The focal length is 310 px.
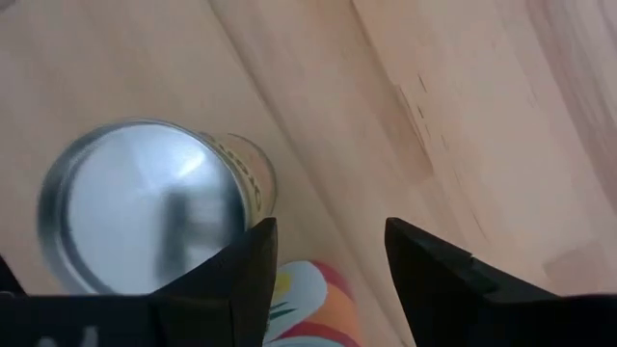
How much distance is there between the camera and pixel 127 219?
0.335 ft

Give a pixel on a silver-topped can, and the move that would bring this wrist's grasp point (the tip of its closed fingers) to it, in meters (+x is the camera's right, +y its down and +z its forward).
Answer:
(146, 206), offset (-0.063, -0.008, -0.007)

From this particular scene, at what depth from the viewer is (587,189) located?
0.792 ft

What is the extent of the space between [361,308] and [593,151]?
217mm

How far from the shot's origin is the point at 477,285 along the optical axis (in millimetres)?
60

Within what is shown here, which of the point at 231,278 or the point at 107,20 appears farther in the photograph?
the point at 107,20

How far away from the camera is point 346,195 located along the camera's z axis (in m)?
0.24

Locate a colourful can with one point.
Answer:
(308,308)

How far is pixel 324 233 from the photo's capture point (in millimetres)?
204

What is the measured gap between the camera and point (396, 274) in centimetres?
9.5

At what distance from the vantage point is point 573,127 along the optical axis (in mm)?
237

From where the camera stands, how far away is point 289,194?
0.659ft

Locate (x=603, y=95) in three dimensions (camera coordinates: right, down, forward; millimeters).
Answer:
(226, -61, 235)

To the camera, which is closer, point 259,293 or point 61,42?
point 259,293

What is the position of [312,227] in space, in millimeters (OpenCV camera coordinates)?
(4, 34, 203)

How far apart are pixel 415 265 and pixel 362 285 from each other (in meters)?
0.14

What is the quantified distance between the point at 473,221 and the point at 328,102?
14.7 cm

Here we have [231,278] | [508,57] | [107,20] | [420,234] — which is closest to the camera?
[231,278]

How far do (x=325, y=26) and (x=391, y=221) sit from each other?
0.18 metres
